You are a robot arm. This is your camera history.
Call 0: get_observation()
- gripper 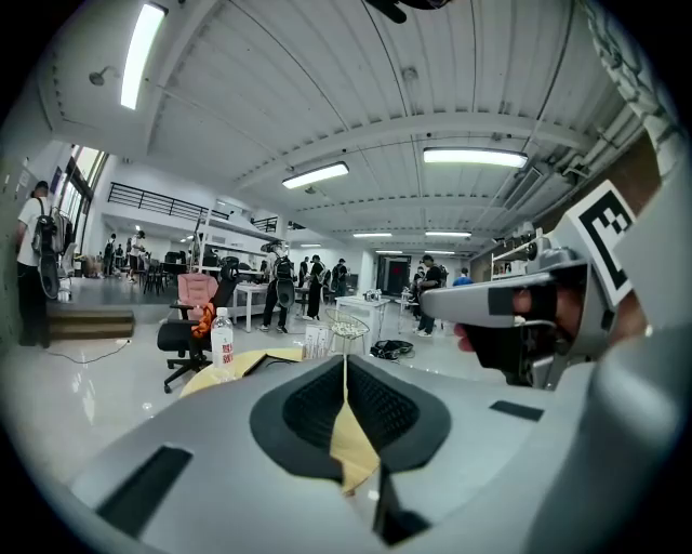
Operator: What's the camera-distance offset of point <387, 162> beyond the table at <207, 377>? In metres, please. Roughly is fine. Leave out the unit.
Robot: 1.9
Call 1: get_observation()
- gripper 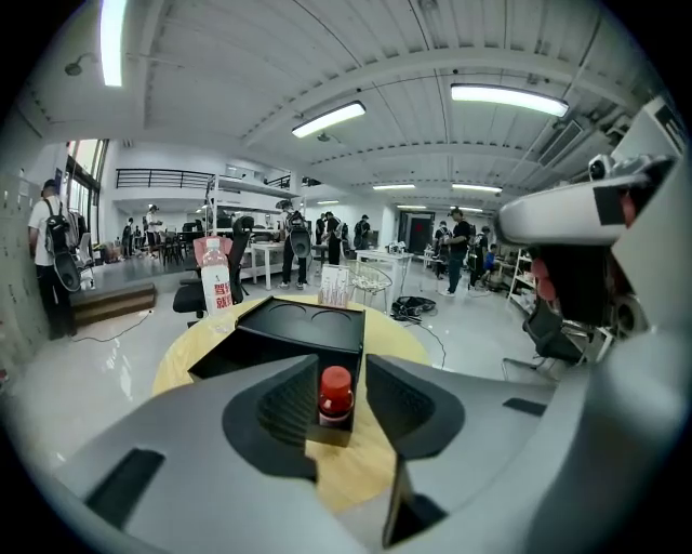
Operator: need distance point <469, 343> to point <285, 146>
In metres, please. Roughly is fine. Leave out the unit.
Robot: 4.7
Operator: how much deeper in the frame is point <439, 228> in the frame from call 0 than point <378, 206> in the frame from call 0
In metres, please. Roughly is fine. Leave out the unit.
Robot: 1.1
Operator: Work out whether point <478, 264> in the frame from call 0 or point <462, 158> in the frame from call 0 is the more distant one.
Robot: point <478, 264> in the frame from call 0
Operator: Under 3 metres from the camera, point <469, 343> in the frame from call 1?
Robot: Yes
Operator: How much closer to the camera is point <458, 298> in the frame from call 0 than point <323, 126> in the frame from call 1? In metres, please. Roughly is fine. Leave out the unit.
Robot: 1.7
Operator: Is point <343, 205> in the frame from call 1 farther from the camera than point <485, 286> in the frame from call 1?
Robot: Yes
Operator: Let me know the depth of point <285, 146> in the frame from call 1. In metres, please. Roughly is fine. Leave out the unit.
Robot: 2.9
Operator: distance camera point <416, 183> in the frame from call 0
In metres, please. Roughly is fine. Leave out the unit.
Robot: 2.7
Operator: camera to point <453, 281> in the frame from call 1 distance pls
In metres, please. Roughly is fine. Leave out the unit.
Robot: 2.9
